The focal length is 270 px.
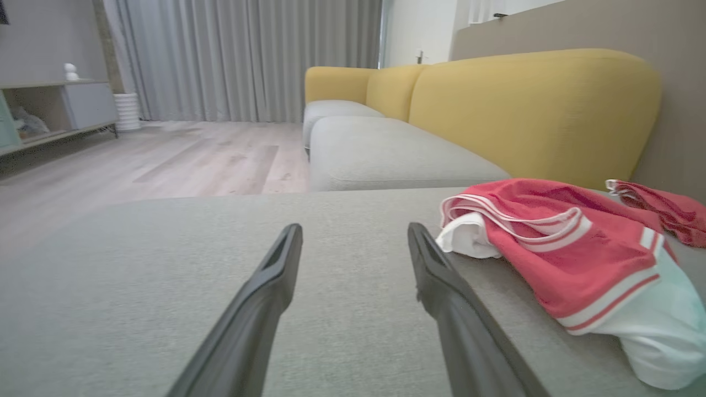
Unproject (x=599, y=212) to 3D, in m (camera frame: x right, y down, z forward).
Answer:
(0.243, 0.001, 0.258)

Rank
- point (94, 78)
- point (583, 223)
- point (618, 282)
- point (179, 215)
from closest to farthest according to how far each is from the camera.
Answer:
point (618, 282) < point (583, 223) < point (179, 215) < point (94, 78)

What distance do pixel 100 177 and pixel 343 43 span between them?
2938mm

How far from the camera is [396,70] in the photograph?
6.357ft

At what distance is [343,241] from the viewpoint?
31.7cm

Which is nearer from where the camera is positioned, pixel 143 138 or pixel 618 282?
pixel 618 282

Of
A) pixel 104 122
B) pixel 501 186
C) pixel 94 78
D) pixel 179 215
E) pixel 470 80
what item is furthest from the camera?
pixel 94 78

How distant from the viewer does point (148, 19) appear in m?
2.87

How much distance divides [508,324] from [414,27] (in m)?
2.72

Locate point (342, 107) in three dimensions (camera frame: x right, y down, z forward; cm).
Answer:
(-8.7, -82.3, 214.0)

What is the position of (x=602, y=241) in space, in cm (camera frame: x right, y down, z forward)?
(21.2, 2.6, 22.2)

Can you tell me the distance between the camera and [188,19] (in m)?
2.94

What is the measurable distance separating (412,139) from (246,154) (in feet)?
4.88

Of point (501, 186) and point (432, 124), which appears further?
point (432, 124)

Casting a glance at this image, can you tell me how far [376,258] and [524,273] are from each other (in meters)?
0.14

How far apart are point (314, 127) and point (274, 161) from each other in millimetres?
583

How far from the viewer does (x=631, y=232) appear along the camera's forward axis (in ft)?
0.78

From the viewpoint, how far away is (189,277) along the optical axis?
257mm

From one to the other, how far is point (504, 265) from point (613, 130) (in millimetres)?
686

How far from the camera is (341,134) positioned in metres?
1.05

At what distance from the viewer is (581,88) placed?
2.093 ft

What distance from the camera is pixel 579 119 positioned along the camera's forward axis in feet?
2.14
